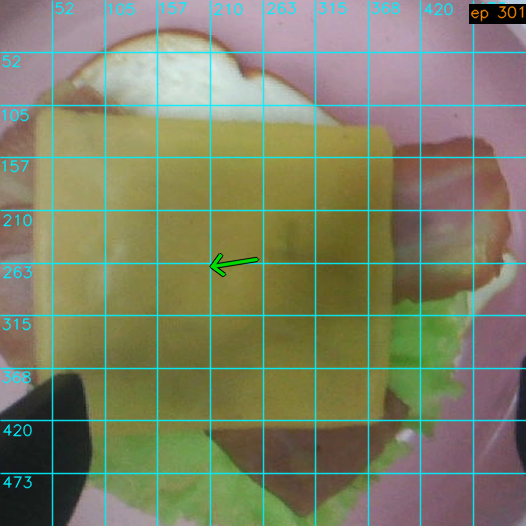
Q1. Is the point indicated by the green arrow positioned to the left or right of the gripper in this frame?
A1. Left.

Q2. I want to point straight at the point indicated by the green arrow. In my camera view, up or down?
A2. Up.

